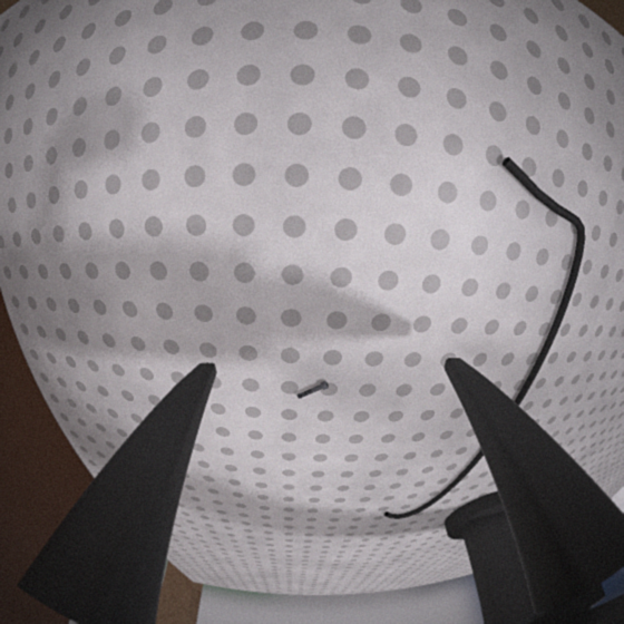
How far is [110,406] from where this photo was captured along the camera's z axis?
0.179 m

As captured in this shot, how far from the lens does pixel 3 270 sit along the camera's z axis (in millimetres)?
130

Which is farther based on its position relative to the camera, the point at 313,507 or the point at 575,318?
the point at 313,507

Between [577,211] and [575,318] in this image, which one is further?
[575,318]

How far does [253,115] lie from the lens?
104 mm

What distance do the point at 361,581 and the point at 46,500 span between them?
2.075 ft

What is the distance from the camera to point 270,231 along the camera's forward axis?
0.417 ft

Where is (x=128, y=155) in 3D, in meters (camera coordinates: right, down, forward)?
(-0.084, -0.072, 0.108)

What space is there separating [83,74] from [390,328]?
0.680 feet

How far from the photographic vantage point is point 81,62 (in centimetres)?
8.2

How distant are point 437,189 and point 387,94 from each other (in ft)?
0.154

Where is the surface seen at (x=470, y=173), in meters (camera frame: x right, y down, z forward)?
(0.071, -0.062, 0.113)

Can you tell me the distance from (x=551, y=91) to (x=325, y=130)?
0.122 metres

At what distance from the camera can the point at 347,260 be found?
0.437 ft

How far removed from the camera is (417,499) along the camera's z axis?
0.233 metres

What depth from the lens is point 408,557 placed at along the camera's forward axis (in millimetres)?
328

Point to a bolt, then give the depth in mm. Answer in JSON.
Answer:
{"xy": [313, 390], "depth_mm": 162}

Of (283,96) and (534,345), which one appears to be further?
(534,345)
